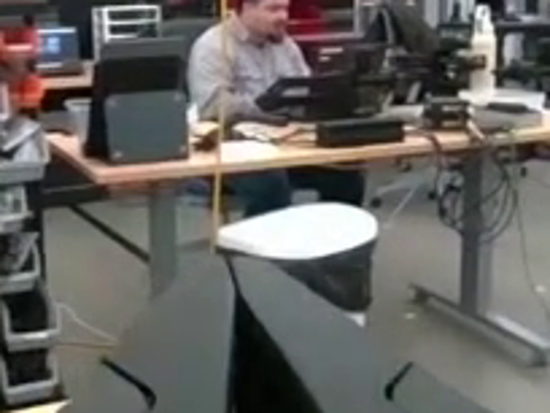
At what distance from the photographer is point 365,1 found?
207.78 inches

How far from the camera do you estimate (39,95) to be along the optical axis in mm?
2262

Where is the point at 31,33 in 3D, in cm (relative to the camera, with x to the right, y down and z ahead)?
(-64.8, -45.7, 222.2)

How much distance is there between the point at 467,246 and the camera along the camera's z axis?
3273 millimetres

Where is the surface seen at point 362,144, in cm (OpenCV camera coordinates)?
(24.6, -18.6, 263.3)

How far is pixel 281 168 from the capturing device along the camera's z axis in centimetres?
246.0

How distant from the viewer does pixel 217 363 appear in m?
0.076

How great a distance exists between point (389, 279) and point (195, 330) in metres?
3.731

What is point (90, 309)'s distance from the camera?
339.3 cm

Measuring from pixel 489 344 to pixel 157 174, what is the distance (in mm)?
1484

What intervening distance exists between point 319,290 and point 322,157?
427 mm

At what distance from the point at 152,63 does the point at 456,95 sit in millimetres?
1125

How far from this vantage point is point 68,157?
238.7 cm

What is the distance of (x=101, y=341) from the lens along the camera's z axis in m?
3.084

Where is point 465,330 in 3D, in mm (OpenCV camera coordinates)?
(660, 437, 3304)

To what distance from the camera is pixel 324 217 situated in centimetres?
244.8

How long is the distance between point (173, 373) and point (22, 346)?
2.362 m
